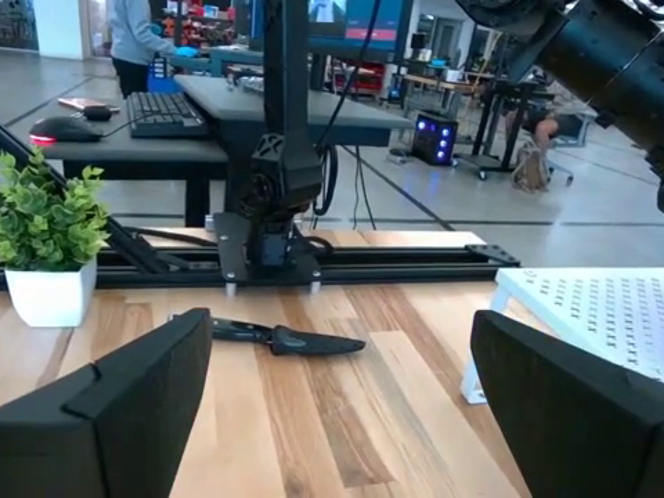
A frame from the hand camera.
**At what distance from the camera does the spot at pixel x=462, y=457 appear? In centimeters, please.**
37.0

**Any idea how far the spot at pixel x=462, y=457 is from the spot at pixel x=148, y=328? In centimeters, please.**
31.9

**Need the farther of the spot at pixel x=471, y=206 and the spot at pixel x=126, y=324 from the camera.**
spot at pixel x=471, y=206

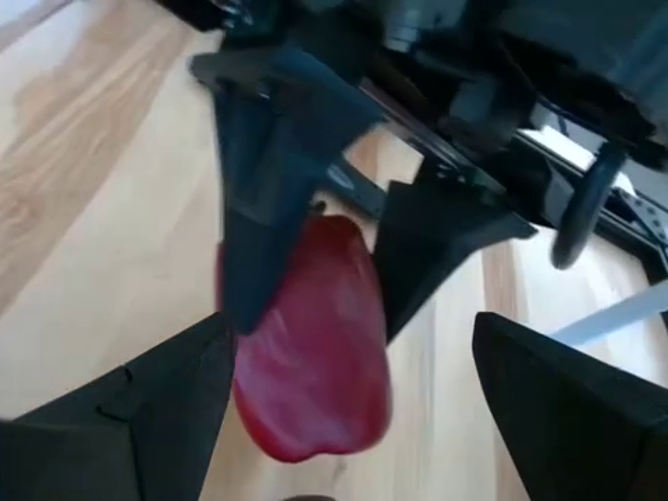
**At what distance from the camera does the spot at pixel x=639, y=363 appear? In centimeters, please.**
39.1

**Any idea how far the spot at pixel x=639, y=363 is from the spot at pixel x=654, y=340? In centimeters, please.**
5.2

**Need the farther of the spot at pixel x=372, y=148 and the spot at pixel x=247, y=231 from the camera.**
spot at pixel x=372, y=148

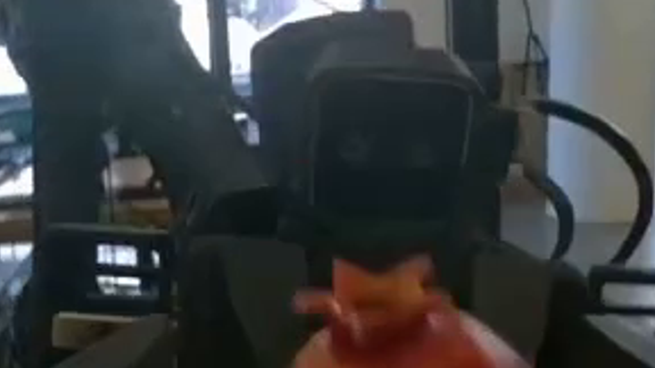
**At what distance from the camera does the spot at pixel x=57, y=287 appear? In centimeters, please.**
19.6

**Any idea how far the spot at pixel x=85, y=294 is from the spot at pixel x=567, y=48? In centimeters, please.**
506.8

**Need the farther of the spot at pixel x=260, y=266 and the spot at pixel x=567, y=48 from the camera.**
spot at pixel x=567, y=48

